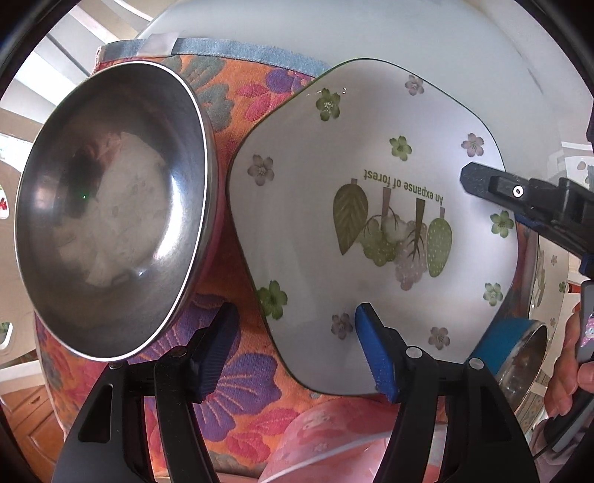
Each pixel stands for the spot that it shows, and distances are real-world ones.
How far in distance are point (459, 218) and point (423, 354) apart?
0.357ft

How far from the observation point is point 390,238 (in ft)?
0.41

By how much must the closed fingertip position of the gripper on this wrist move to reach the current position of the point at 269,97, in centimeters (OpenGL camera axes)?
(-1.8, 14.2, -0.7)

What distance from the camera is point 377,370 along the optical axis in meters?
0.08

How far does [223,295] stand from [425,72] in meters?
0.29

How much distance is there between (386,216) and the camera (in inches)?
4.88

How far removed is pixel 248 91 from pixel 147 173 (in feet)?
0.30

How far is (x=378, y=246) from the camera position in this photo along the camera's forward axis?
124 millimetres

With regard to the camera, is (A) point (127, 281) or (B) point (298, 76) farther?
(B) point (298, 76)

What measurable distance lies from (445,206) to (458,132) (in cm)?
6.5

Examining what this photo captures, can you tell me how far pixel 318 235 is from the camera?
11.8cm

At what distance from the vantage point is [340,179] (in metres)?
0.12

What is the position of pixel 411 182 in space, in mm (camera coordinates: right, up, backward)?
(73, 41, -125)

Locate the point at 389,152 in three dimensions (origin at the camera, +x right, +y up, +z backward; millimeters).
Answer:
(59, 59, -124)

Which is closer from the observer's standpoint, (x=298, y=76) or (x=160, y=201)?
(x=160, y=201)

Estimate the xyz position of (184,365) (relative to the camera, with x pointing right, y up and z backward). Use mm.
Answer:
(-39, -42, -66)

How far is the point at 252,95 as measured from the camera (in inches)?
5.35

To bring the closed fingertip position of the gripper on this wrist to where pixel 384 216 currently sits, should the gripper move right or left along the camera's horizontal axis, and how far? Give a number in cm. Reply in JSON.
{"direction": "right", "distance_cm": 5.2}

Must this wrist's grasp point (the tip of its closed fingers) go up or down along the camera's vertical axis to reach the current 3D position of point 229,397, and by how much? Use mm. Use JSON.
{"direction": "down", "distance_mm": 66}

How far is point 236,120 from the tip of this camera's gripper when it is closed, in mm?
127

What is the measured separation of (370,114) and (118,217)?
0.17 meters

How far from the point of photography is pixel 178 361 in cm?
6.7

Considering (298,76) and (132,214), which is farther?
(298,76)

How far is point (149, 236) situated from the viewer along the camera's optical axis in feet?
0.39

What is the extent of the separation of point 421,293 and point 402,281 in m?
0.02
